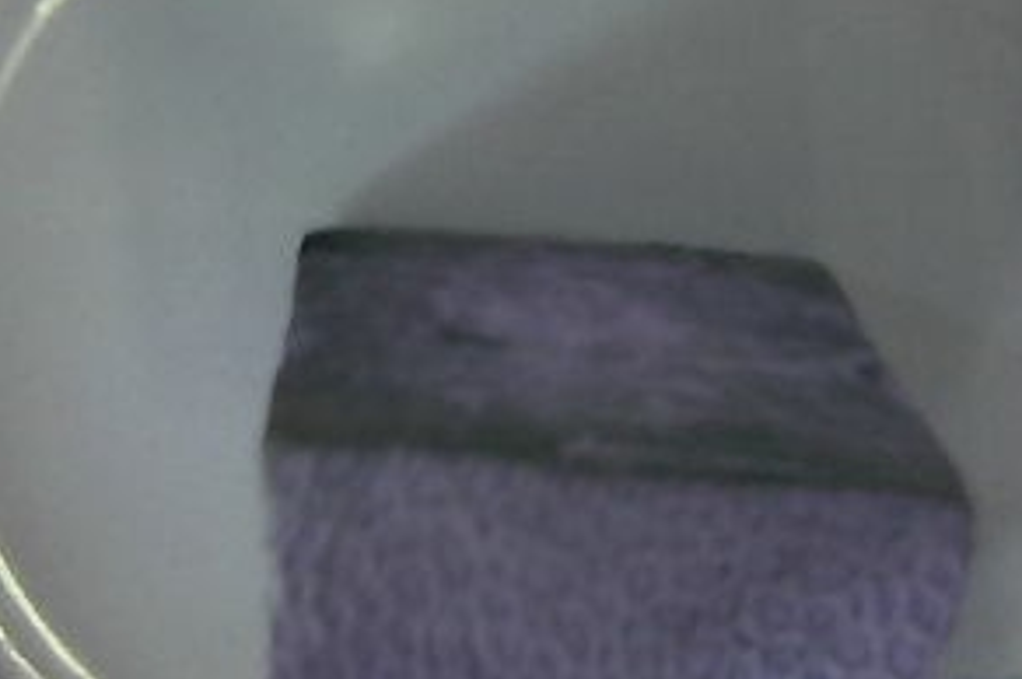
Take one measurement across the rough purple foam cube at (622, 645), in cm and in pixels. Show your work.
True span ≈ 5.2 cm
Opposite edges: (277, 617), (930, 670)
Span in the image = √((930 - 277)² + (670 - 617)²) = 655 px
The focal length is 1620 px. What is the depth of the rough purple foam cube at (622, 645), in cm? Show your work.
Depth = focal length × true span / span in the image = 1620 × 5.2 / 655 = 12.9 cm
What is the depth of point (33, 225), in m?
0.19
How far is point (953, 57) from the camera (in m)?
0.18
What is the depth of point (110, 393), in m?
0.19
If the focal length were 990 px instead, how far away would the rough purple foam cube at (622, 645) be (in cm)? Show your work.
Depth = focal length × true span / span in the image = 990 × 5.2 / 655 = 7.9 cm
